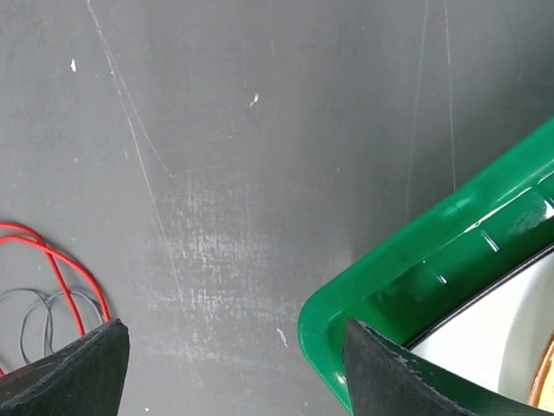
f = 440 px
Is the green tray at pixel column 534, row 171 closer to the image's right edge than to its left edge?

yes

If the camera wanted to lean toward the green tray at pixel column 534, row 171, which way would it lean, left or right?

right

